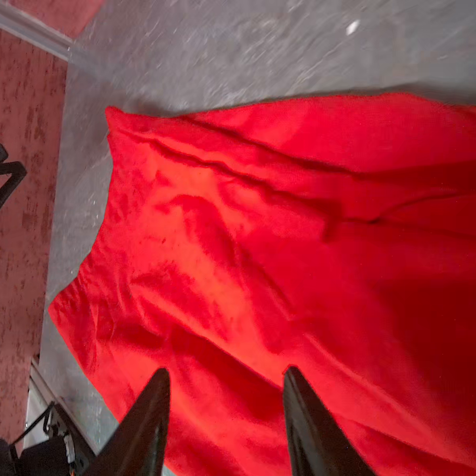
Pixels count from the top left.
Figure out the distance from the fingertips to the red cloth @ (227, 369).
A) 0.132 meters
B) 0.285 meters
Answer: A
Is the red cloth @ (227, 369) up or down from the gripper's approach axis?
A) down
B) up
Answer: A
